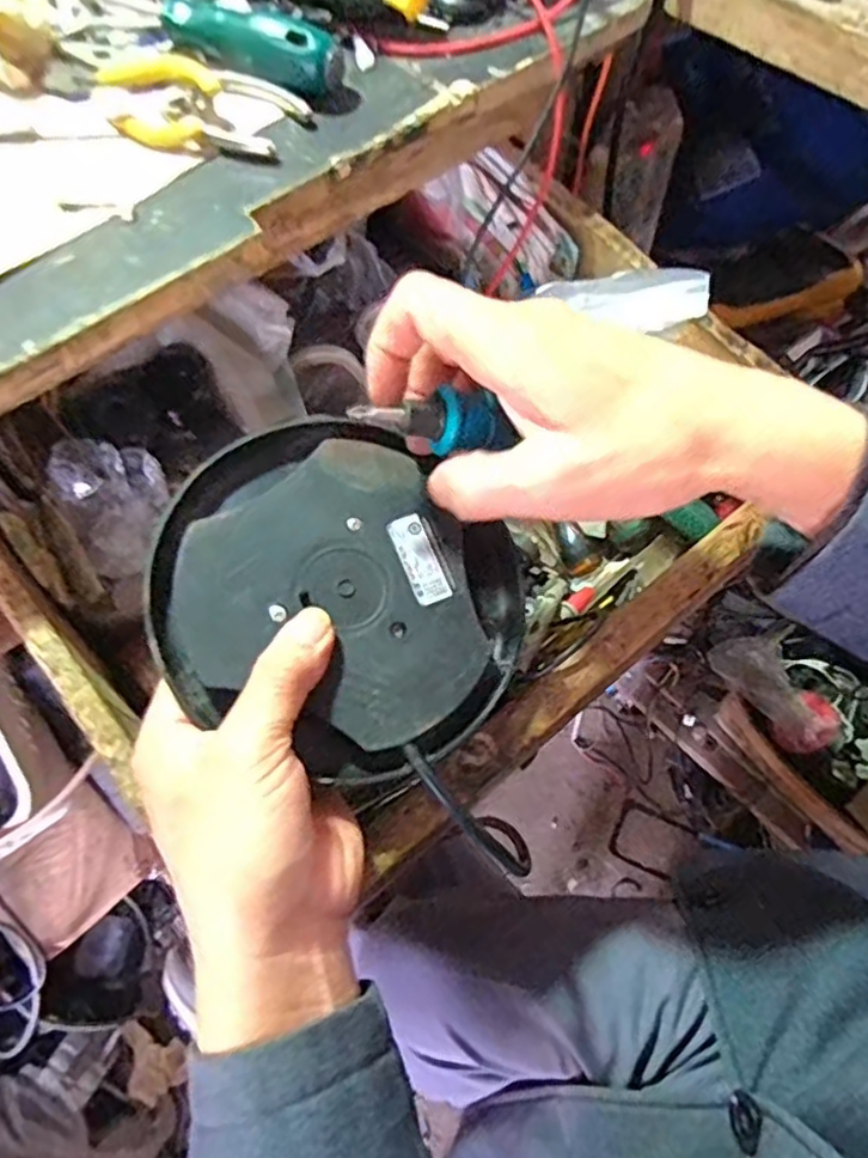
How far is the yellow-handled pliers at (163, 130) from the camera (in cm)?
36.3
